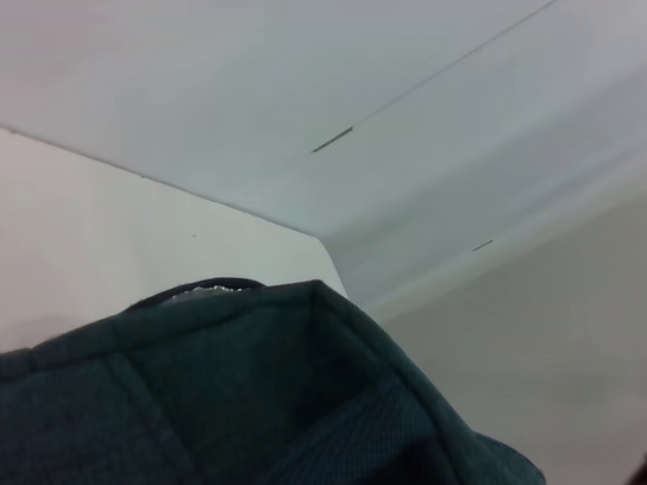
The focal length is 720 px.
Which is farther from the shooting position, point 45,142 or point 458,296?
point 458,296

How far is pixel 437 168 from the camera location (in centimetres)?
85.1

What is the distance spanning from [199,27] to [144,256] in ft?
0.588

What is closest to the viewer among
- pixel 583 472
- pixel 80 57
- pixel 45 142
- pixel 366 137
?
pixel 80 57

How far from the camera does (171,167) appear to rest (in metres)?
0.601

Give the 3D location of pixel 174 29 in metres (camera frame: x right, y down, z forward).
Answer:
(-0.089, -0.128, 0.442)

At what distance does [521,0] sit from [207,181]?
0.300 m

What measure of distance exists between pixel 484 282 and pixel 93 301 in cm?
117.8

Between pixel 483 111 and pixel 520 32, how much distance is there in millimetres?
132

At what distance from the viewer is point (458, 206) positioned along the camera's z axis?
1.023 metres

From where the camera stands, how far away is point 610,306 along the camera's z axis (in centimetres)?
146.6

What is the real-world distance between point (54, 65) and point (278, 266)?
37.4 cm

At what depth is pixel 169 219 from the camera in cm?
60.5

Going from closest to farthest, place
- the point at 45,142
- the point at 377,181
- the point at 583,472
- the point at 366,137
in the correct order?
the point at 45,142
the point at 366,137
the point at 377,181
the point at 583,472

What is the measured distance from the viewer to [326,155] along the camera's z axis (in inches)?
27.38

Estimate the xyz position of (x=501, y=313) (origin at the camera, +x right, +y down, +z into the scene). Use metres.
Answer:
(0.375, 0.150, 1.524)

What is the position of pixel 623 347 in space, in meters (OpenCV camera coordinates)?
(0.604, 0.212, 1.456)

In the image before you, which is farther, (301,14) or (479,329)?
(479,329)

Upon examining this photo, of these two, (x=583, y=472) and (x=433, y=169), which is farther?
(x=583, y=472)

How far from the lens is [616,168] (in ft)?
3.860

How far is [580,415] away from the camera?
1474 millimetres

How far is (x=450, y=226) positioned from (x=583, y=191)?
287mm

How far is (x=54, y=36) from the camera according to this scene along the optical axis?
0.410 meters
